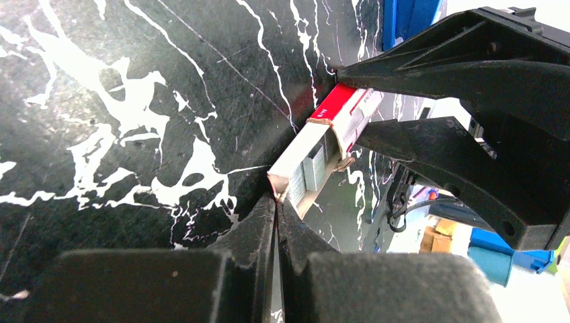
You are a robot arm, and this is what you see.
Checking: how far is pixel (314, 29) from my camera right now (cm)? Answer in JSON.

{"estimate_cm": 15.6}

camera to pixel (528, 170) distance pls
Give it in cm. Answer in JSON.

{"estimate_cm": 13.9}

Which one is closer up, pixel (519, 280) or pixel (272, 311)? Answer in JSON.

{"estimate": "pixel (272, 311)"}

Depth reading at pixel (340, 54) (cm)? Answer in JSON.

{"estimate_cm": 18.7}

What's the as-the-crow-flies distance from pixel (333, 29) to pixel (345, 75) (cm)? Answer in JSON.

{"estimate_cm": 2.8}

Give me the depth of pixel (345, 75). Give it in cm. Answer in JSON.

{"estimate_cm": 17.8}

Tell me the distance from the camera to pixel (333, 29). Give it in cm. Answer in JSON.

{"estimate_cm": 17.3}

Compute the norm of the vector from pixel (528, 170) to pixel (519, 280). Give it in cm. Answer in JSON.

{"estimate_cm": 255.9}

